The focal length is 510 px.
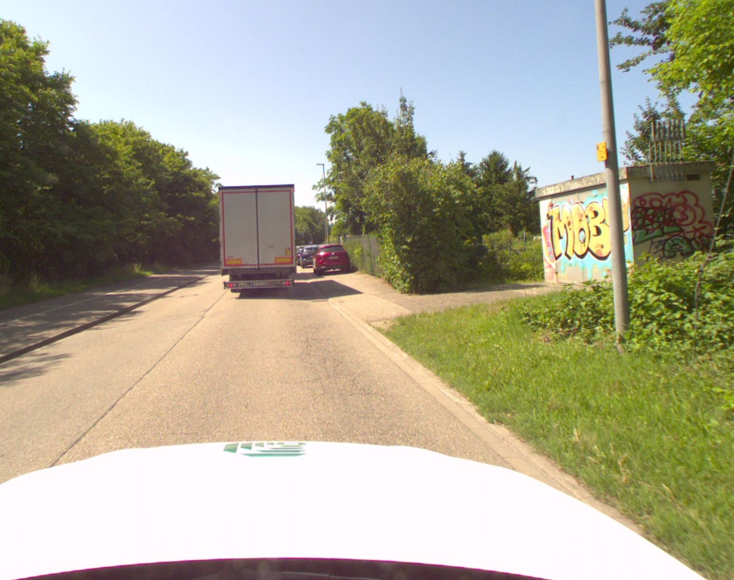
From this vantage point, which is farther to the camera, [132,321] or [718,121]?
[132,321]

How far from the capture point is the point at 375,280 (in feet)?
69.4

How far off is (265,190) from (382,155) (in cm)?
444

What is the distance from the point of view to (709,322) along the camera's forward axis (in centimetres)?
603

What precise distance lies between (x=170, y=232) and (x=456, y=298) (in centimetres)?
4004

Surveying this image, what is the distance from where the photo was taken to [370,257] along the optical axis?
2308 cm

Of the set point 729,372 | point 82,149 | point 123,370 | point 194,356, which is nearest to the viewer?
point 729,372

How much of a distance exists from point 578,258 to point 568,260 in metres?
0.28

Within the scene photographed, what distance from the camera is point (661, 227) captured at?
481 inches

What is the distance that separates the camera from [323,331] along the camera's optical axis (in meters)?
9.89

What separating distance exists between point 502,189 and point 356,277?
154 ft

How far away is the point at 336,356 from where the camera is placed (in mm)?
7578

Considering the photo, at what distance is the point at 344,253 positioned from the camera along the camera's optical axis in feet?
89.8

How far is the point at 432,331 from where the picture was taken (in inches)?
344

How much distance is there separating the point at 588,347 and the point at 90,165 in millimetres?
30720

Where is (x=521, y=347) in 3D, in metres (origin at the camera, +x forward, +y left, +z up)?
(6.84, -1.78, -0.67)

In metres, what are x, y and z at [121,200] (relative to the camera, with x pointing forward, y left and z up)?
(29.35, 15.52, 5.50)

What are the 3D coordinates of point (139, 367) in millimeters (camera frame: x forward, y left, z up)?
(6677, 3179, -1092)

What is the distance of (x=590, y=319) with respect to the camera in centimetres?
765

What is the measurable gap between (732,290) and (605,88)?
2.44 meters

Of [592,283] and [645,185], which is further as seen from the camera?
[645,185]

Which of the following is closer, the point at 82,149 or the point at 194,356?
the point at 194,356

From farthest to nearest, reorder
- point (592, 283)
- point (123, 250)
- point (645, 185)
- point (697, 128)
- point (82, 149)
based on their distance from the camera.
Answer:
point (123, 250) > point (82, 149) > point (697, 128) > point (645, 185) > point (592, 283)
